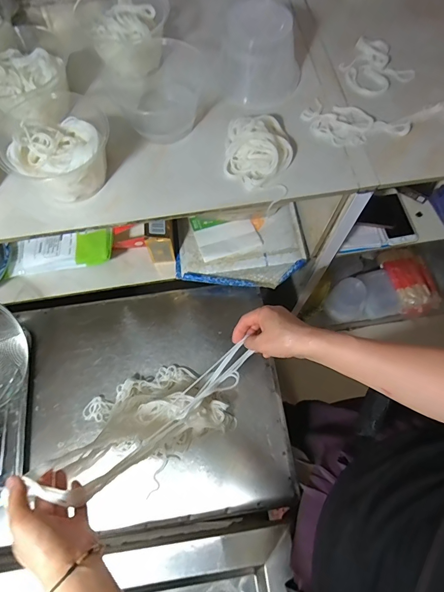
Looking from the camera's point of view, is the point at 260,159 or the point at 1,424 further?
the point at 1,424

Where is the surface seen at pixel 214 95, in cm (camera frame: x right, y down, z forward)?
(-1.1, -31.2, 54.8)

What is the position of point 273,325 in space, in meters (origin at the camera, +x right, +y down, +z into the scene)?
(0.066, 0.038, 0.451)

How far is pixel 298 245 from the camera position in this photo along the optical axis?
710 mm

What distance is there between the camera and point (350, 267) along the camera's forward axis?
4.125ft

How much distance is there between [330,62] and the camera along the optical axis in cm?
58.3

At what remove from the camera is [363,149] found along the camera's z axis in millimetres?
518

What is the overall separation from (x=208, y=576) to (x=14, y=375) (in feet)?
1.512

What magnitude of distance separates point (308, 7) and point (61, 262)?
64.6 centimetres

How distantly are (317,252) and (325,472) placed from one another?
397mm

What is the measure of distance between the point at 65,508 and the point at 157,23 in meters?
0.698

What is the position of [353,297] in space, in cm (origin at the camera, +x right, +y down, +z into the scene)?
(43.5, 0.6, 116.4)

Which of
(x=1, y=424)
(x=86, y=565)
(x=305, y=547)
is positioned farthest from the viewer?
(x=1, y=424)

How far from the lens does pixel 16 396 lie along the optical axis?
2.068 feet

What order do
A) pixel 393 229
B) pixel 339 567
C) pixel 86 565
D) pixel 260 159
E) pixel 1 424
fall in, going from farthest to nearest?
1. pixel 393 229
2. pixel 1 424
3. pixel 260 159
4. pixel 339 567
5. pixel 86 565

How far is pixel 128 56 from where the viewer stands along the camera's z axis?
53.8 cm

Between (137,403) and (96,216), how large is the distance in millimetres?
309

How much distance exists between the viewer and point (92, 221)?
1.616 feet

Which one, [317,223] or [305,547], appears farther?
[317,223]

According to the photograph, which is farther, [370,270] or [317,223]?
[370,270]

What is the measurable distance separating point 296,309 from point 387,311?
0.504 meters

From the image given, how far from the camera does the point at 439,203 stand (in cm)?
74.3

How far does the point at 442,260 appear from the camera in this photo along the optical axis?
1.197 meters
